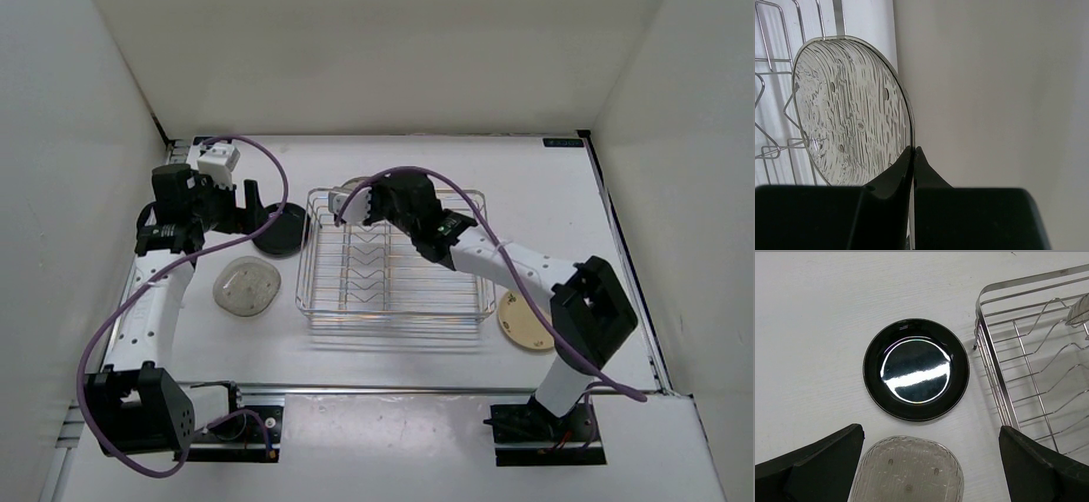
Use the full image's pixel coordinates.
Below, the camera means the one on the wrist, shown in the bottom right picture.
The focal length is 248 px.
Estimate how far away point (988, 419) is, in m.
0.368
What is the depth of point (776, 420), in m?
0.341
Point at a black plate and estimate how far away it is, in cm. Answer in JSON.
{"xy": [916, 369], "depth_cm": 36.0}
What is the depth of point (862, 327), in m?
0.370
